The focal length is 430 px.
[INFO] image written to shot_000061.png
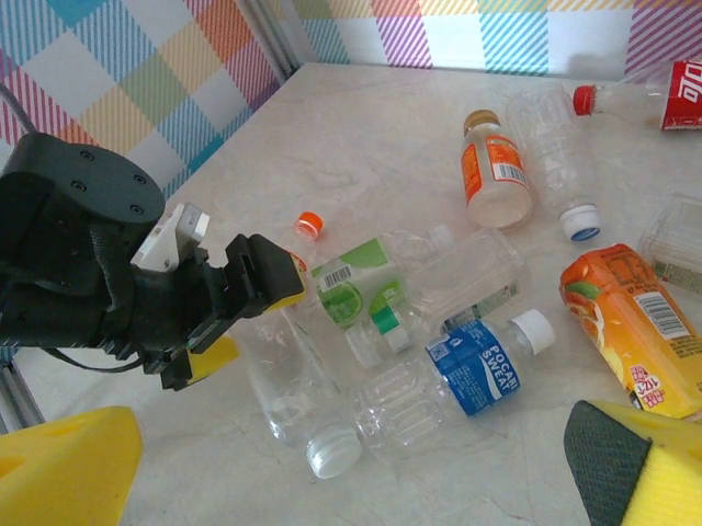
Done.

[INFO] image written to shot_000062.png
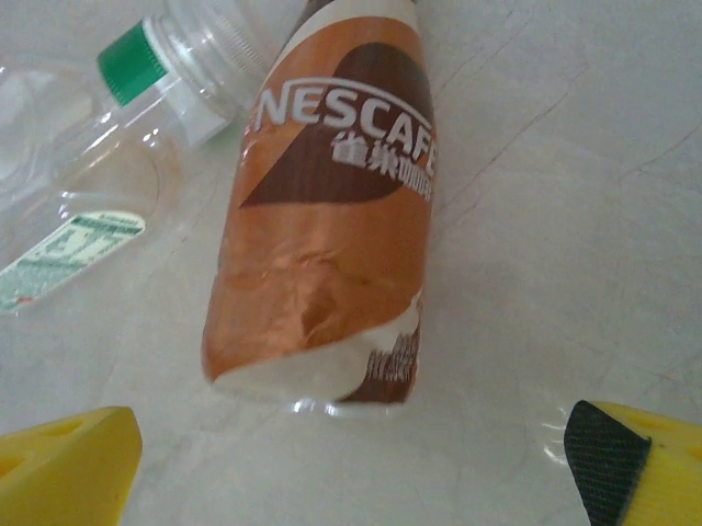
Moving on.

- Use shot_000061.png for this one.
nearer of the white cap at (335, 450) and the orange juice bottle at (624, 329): the orange juice bottle
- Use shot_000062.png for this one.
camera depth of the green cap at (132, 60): 12.7 centimetres
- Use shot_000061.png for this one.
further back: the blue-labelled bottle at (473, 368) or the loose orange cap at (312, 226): the loose orange cap
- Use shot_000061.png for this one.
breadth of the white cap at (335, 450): 4.3 centimetres
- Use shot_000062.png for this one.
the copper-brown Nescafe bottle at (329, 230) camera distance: 9.4 centimetres
